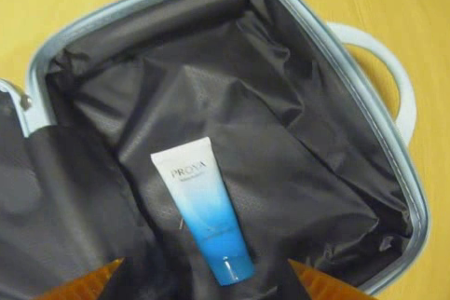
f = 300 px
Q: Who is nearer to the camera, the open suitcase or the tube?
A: open suitcase
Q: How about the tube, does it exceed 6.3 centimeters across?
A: no
